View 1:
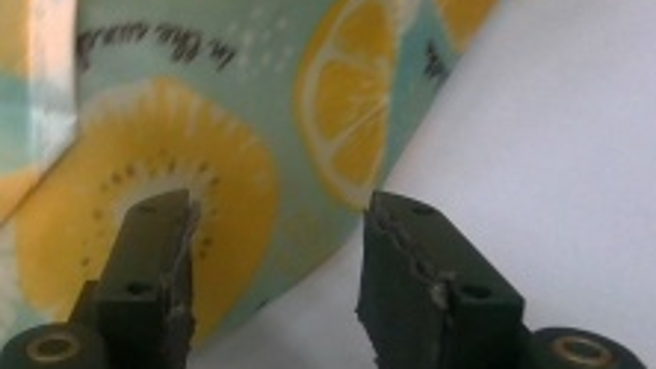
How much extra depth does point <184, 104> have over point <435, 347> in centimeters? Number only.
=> 2.8
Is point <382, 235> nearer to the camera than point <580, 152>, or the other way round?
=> point <382, 235>
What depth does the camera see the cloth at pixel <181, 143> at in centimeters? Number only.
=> 10.4
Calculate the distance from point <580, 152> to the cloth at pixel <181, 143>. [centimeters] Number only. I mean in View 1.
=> 9.7
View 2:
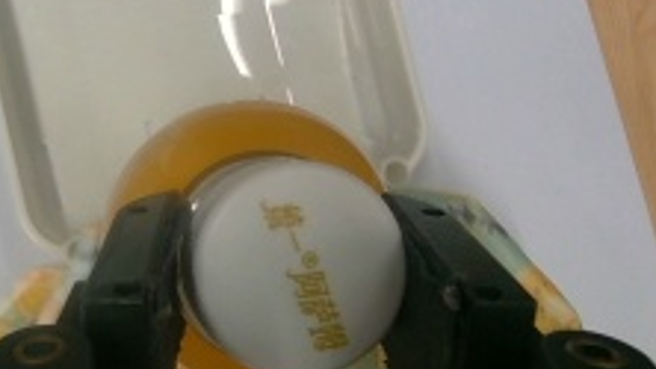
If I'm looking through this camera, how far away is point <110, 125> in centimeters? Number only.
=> 32.2
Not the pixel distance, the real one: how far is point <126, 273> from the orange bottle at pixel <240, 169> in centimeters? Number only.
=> 2.5
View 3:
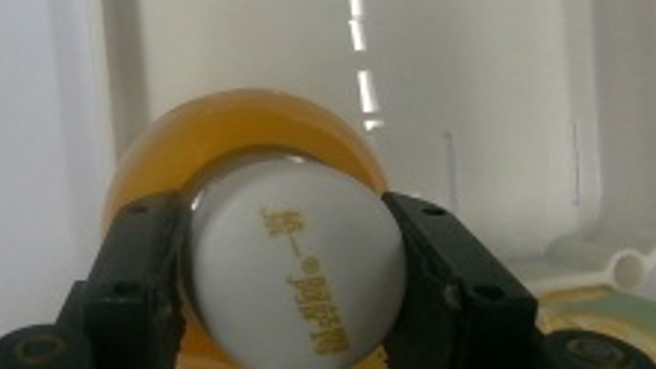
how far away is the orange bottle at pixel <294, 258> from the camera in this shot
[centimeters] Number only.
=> 9.0
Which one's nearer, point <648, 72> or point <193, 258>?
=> point <193, 258>
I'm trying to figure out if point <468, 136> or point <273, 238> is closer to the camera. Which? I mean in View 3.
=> point <273, 238>
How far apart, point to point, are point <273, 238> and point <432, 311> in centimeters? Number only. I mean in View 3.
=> 2.3
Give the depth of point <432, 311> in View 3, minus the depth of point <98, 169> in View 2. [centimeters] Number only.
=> -23.3
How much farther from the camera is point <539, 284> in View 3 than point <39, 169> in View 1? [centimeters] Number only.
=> 15.3
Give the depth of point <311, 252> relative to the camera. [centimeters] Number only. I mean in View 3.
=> 9.1
